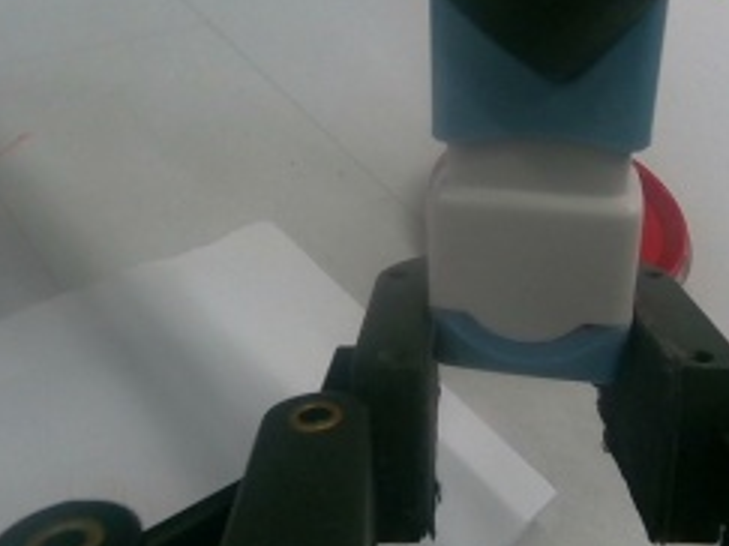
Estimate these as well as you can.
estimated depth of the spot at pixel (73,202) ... 18.5 cm
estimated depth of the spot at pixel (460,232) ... 7.5 cm
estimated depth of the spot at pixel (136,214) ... 18.5 cm
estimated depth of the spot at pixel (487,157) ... 7.2 cm
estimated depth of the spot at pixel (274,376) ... 14.6 cm
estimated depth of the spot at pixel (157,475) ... 13.0 cm
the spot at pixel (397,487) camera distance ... 7.3 cm
